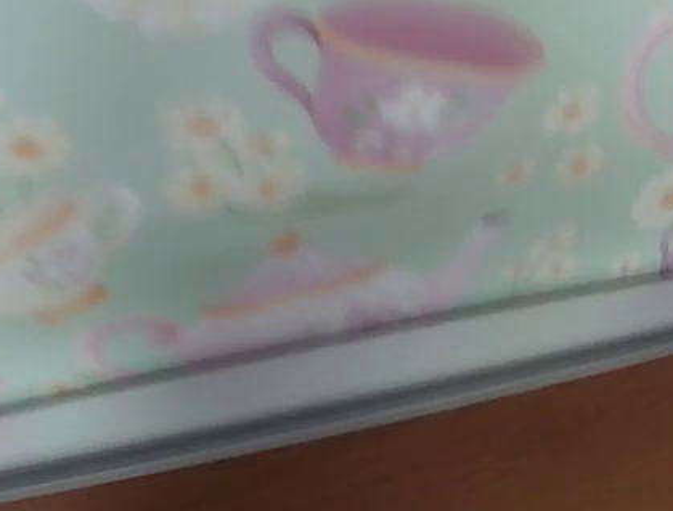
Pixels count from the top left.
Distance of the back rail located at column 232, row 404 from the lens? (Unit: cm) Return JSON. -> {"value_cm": 21.2}
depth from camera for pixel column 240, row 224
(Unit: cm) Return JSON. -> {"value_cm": 17.4}
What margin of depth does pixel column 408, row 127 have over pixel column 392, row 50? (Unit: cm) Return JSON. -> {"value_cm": 2.2}
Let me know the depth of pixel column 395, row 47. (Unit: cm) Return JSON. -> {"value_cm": 13.9}
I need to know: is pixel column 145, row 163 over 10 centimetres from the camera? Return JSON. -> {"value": true}
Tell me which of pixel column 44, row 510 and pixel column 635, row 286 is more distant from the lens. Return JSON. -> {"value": "pixel column 635, row 286"}
